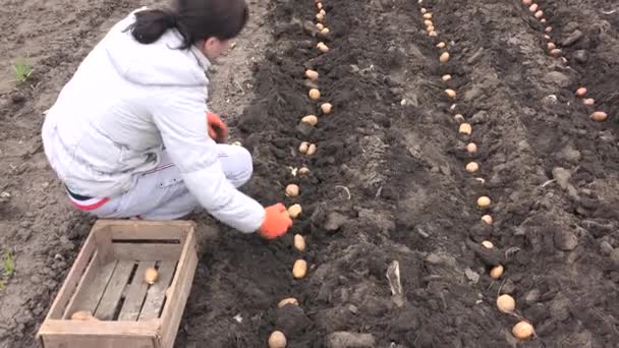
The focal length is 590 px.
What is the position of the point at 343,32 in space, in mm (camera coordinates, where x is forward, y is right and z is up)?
(5160, 301, 1252)

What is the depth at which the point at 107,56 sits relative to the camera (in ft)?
8.68

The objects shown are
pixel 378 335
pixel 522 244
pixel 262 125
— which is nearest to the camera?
pixel 378 335

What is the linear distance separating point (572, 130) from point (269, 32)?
2713 mm

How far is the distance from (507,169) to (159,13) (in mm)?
2388

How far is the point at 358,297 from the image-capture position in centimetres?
287

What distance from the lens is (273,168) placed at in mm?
3760

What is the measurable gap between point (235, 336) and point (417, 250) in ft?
3.61

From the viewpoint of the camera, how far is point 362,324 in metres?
2.75

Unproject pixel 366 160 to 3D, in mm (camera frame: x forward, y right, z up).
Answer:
(3770, 364, 89)

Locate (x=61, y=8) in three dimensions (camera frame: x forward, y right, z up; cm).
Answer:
(566, -240, 160)

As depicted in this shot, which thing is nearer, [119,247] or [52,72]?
[119,247]

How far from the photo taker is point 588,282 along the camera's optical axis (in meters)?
2.99

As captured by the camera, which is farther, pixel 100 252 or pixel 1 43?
pixel 1 43

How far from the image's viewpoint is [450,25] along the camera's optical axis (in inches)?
211

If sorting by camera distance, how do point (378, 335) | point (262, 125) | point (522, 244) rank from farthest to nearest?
point (262, 125) → point (522, 244) → point (378, 335)

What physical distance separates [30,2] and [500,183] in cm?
478

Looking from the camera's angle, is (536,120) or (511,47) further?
(511,47)

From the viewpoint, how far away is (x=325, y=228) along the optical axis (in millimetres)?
3342

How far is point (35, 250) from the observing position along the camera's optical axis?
10.7 ft

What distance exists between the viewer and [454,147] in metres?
4.05

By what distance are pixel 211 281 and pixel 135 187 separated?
62 centimetres

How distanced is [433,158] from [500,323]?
1332mm
